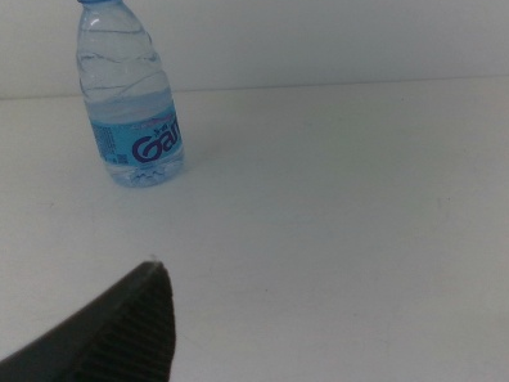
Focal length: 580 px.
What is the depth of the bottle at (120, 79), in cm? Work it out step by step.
Physical size ≈ 6.1 cm
Opposite edges: (81, 89), (161, 69)
Size in pixels = √((161 - 81)² + (89 - 69)²) = 82 px
Distance from the camera = focal length × physical size / size in pixels = 580 × 6.1 / 82 = 43.1 cm
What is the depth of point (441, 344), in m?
0.325
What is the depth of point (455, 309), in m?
0.346
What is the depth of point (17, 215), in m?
0.452
